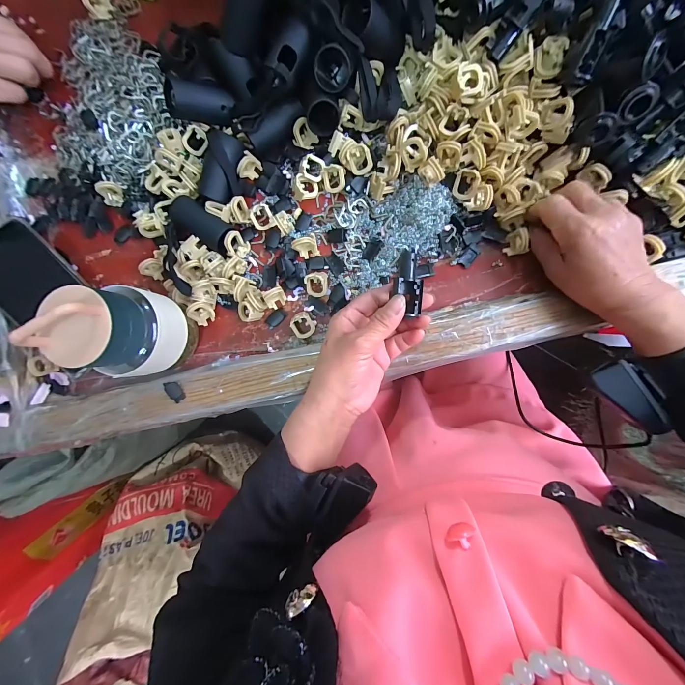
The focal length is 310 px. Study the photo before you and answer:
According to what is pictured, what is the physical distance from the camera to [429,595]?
0.145 metres

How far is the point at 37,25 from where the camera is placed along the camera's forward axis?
34.5cm

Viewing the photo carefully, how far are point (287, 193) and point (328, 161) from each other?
2.03 inches

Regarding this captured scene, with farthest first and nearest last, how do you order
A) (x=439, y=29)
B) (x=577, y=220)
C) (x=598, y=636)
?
1. (x=439, y=29)
2. (x=577, y=220)
3. (x=598, y=636)

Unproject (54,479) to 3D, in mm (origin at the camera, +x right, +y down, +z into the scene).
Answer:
(-489, 234, 519)

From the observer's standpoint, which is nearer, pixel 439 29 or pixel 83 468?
pixel 439 29

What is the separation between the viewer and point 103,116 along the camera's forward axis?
31.7cm

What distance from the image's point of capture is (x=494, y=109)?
0.878ft

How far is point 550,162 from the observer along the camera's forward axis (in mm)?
278

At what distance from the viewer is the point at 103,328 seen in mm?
218

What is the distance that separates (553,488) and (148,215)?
429 millimetres

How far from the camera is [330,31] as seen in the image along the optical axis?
0.260 metres

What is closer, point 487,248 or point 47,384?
point 487,248

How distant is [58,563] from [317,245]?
32.96 inches

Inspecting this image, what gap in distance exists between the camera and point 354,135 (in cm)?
30.5

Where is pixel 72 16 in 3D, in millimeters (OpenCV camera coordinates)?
(-310, -375, 351)

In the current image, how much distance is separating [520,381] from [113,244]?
513 mm

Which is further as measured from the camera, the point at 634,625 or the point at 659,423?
the point at 659,423

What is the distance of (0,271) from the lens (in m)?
0.314

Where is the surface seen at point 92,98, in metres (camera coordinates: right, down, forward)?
(-0.267, -0.260, 0.325)

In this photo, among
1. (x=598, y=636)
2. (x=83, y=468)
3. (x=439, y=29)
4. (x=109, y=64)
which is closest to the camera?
(x=598, y=636)

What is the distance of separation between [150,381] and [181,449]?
569 millimetres

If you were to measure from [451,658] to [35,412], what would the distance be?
426 mm
